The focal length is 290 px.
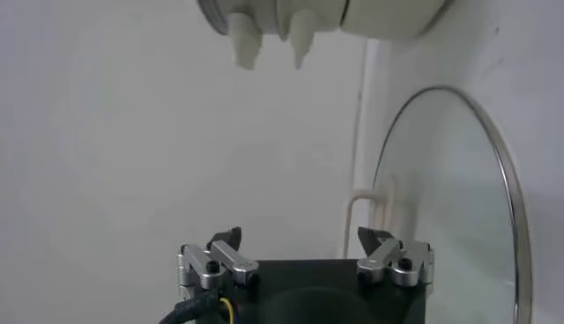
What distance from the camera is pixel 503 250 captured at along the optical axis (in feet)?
0.543

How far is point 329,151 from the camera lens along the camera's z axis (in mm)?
617

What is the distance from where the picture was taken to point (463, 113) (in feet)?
0.716

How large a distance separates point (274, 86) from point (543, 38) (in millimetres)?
491

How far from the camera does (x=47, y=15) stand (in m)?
0.609

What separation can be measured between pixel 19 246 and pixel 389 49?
87.5 centimetres

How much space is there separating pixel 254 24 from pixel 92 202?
581 mm

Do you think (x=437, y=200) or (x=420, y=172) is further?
(x=420, y=172)

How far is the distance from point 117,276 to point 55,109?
1.304 feet

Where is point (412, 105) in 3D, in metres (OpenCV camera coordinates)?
(0.142, -0.067, 0.315)

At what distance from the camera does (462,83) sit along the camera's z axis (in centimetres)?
22.2

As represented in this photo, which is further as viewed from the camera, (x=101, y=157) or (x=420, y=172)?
(x=101, y=157)

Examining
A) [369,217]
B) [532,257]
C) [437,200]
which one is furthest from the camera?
[369,217]

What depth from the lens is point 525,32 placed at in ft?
0.535

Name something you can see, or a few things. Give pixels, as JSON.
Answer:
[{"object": "glass lid", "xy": [441, 202]}]

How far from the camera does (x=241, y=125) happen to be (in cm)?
62.0

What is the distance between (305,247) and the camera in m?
0.644

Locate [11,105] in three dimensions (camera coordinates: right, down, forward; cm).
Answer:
(-59.3, -13.5, 63.3)
